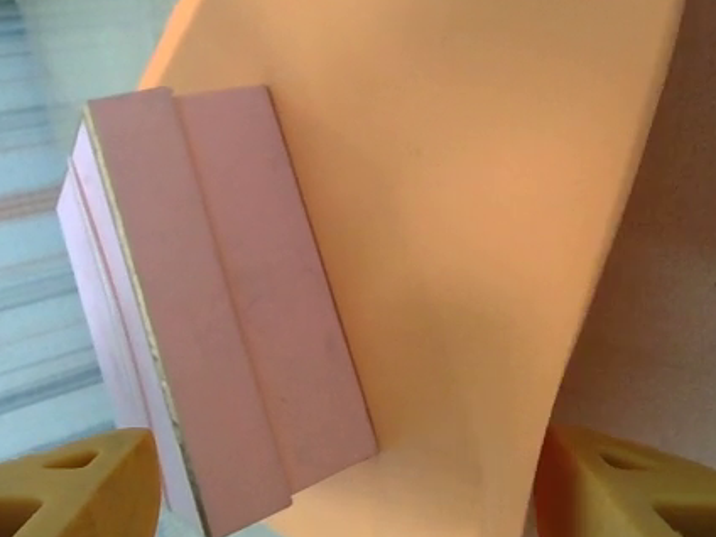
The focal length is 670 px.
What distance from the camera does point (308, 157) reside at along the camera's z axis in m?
0.241

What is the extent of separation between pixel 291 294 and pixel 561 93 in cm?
13.5

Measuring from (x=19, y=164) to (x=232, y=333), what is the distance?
694 millimetres

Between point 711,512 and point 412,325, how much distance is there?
137 mm

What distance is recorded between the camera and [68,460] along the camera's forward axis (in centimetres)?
8.3

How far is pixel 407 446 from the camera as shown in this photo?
0.769 ft

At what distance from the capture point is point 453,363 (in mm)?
197

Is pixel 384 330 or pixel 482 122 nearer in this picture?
pixel 482 122

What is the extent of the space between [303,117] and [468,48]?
0.092 meters

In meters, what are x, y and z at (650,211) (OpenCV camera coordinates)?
(0.056, -0.011, 0.127)

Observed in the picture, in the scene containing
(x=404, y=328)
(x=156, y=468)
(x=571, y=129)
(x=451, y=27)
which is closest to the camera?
(x=156, y=468)

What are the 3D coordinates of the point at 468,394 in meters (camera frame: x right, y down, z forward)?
(0.032, 0.036, 0.195)

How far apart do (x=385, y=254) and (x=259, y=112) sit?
79 mm

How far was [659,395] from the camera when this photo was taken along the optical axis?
138 millimetres

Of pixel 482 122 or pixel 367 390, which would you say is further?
pixel 367 390

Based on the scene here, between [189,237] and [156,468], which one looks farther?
[189,237]

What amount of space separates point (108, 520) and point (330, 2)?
167 mm

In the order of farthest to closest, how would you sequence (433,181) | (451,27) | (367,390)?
(367,390) > (433,181) > (451,27)

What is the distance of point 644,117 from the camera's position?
12.2cm

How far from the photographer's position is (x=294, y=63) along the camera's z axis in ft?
0.757

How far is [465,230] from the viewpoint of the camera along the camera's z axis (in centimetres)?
17.6

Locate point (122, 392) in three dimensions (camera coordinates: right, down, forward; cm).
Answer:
(-10.3, 5.4, 29.4)

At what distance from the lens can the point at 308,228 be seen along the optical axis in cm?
25.0
